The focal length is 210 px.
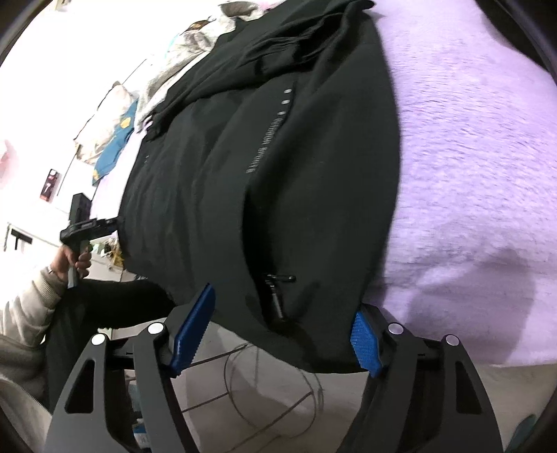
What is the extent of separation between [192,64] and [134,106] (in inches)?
29.40

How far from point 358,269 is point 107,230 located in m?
0.49

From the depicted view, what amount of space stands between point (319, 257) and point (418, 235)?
0.05 metres

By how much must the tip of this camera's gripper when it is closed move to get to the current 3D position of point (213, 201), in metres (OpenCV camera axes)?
(-0.039, -0.058, 0.001)

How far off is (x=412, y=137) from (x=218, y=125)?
0.525ft

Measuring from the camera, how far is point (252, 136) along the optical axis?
0.427 ft

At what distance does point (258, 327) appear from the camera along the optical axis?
124 millimetres

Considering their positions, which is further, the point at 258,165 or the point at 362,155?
the point at 258,165

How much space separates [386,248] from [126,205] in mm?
454

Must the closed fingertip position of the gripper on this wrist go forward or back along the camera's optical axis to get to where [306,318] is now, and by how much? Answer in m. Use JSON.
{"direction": "back", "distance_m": 0.026}

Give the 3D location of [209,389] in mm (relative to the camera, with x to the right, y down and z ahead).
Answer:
(-225, 540, 586)

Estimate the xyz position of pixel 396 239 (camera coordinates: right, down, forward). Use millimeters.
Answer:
(52, 2, 81)

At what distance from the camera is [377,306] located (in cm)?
9.0

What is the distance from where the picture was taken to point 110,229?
0.37 m

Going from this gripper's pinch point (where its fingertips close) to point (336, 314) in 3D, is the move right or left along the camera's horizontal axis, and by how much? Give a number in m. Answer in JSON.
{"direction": "right", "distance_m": 0.028}

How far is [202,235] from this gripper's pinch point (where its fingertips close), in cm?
6.3

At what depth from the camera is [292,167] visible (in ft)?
0.35

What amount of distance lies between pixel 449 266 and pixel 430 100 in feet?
0.29

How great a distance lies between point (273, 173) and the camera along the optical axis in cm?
10.8

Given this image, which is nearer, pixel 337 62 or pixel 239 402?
pixel 337 62

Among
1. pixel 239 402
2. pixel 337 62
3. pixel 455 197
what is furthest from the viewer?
pixel 239 402

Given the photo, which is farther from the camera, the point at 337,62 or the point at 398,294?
the point at 337,62

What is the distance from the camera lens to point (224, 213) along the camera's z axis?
0.12 m

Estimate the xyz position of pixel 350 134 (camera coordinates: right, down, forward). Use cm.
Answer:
(3.7, -4.8, 9.0)

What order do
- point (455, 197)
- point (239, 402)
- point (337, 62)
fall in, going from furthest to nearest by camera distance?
point (239, 402) → point (337, 62) → point (455, 197)

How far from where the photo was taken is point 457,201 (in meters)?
0.07

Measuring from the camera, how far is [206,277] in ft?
0.48
